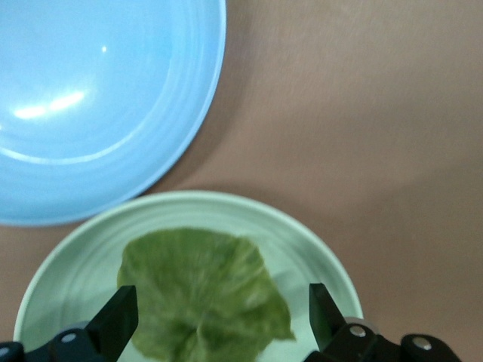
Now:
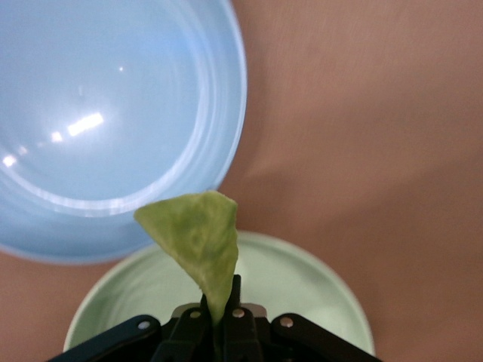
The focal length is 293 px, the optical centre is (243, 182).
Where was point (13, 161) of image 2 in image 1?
out of view
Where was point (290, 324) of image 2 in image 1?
on the gripper
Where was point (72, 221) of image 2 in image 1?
[30, 180]
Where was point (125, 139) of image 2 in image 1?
[93, 88]
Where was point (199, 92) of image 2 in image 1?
[177, 33]
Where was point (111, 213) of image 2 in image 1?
[75, 172]
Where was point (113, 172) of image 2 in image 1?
[78, 126]
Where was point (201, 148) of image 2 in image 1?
[178, 99]
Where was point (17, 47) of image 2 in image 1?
out of view
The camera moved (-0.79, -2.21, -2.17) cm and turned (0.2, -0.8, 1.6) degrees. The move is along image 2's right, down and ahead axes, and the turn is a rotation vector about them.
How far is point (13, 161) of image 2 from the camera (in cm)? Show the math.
In image 1: out of view, so can't triangulate
Depth by eye ≈ 18.2 cm
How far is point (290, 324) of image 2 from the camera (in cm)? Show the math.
In image 1: it moves with the camera, so can't triangulate
Depth by eye ≈ 10.7 cm
